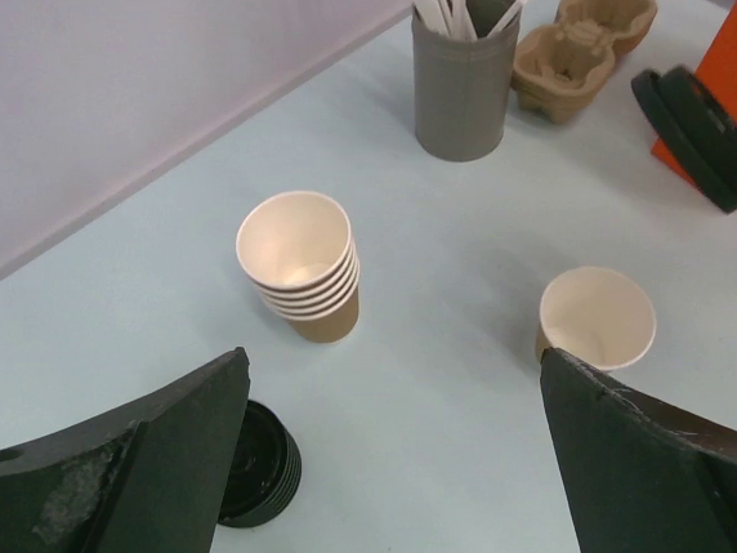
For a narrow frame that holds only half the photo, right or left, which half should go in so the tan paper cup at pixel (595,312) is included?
Right.
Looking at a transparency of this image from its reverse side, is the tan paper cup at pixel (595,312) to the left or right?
Left.
